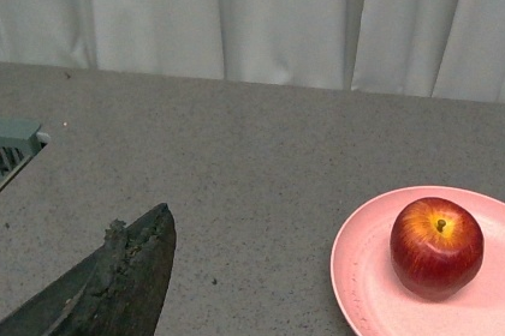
Query: If grasping right here misses the apple, was the gripper too far to the left or right in the camera view?
Result: Left.
Query: If one arm comes in from the left edge of the photo and another from the right, which arm is farther from the apple, left or right?
Result: Left.
